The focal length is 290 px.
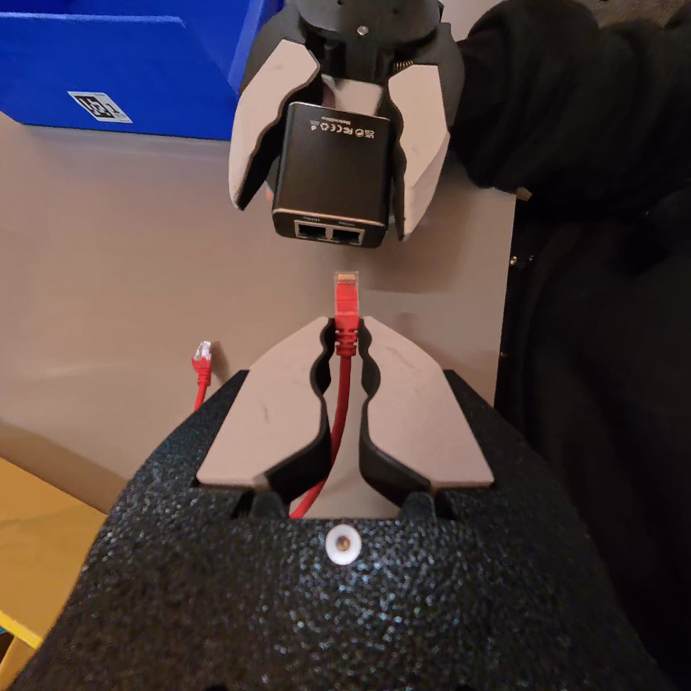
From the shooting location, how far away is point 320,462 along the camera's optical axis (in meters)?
0.07

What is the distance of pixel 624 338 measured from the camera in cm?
18.3

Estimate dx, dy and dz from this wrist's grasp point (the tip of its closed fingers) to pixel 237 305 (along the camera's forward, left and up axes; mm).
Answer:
(115, 96, 25)

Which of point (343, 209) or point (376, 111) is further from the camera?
point (376, 111)

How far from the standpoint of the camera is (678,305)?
0.548 feet

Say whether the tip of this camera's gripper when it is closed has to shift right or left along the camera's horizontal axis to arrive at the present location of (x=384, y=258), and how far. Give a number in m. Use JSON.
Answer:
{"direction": "right", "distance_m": 0.034}

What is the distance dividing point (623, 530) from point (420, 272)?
0.22m

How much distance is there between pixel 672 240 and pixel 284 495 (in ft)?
0.94

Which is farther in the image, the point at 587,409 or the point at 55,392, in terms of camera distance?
the point at 55,392

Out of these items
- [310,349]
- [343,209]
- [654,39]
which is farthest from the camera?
[654,39]

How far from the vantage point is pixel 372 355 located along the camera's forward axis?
3.93 inches

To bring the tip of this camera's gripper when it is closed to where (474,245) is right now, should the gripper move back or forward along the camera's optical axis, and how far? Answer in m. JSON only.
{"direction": "forward", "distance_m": 0.106}

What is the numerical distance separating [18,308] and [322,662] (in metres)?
0.40

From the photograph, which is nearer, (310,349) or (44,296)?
(310,349)

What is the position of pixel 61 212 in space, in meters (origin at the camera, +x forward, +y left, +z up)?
(0.292, 0.286, 0.134)

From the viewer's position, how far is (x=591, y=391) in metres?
0.20

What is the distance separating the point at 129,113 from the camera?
275 millimetres

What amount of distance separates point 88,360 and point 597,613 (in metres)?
0.35

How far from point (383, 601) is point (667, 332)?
0.721 ft

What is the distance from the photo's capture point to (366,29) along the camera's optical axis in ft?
0.48

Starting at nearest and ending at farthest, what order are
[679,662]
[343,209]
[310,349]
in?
[310,349] → [343,209] → [679,662]

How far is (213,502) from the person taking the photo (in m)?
0.06

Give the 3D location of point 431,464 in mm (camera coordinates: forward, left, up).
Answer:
(66, -20, -27)

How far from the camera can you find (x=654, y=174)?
0.770ft

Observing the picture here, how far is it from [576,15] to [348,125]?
0.662ft

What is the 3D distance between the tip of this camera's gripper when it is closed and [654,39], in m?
0.29

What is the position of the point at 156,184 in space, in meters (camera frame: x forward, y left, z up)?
(0.289, 0.188, 0.160)
